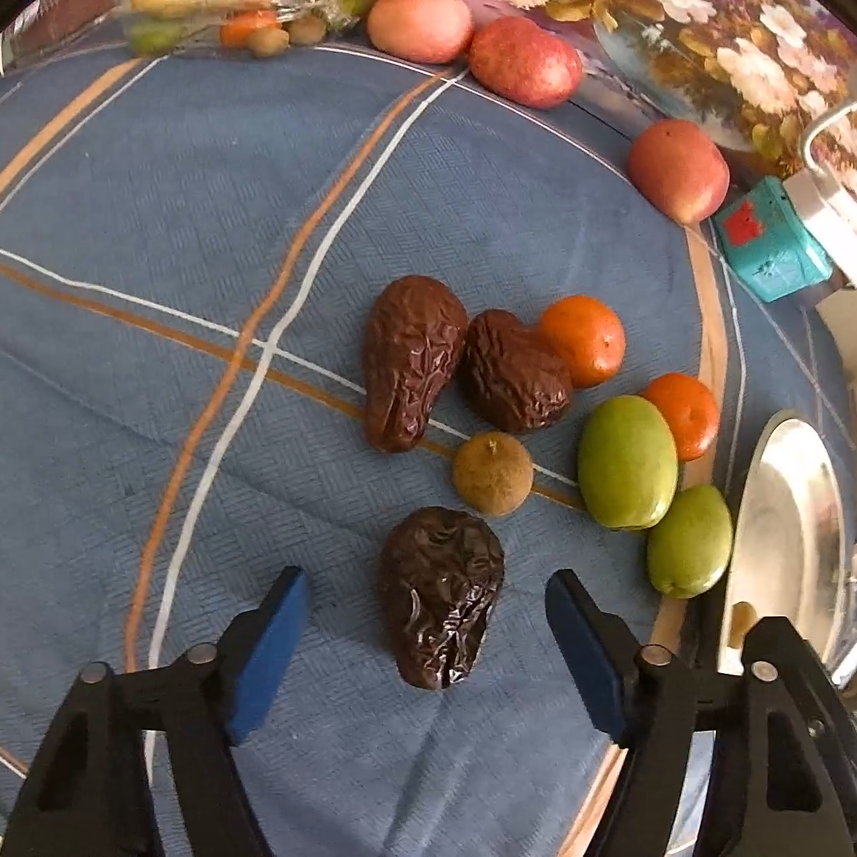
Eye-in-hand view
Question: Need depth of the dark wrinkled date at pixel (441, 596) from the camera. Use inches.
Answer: 4.0 inches

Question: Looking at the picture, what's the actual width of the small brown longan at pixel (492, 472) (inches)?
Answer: 1.0 inches

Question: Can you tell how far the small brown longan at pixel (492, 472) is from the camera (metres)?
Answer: 0.120 metres

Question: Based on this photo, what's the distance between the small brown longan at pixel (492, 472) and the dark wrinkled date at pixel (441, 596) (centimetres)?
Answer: 4.0 centimetres

